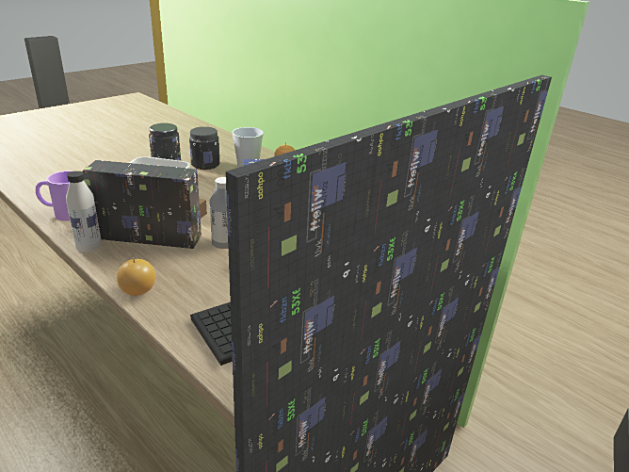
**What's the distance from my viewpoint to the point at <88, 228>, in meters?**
Looks like 1.06 m.

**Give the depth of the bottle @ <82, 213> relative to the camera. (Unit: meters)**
It's roughly 1.04 m from the lens.

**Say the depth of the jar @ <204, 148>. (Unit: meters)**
It's about 1.44 m away.

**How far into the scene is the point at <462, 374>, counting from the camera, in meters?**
I'd say 1.33 m.

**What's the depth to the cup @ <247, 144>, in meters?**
Depth: 1.45 m.

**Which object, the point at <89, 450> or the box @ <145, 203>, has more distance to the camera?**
The point at <89, 450> is the farther one.

